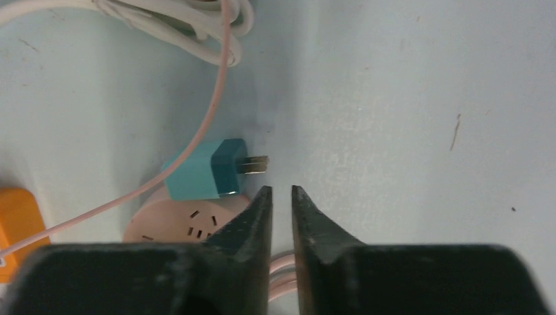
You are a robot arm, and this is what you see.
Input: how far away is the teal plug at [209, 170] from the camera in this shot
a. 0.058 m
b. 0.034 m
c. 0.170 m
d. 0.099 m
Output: c. 0.170 m
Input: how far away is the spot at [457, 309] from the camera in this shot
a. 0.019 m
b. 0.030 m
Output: b. 0.030 m
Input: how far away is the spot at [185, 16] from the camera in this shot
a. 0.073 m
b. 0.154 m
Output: b. 0.154 m
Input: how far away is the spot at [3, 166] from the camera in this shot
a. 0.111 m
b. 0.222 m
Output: b. 0.222 m
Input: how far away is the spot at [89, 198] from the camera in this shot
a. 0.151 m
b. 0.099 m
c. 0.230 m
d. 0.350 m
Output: c. 0.230 m
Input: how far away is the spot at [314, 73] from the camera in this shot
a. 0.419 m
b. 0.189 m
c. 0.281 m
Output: b. 0.189 m
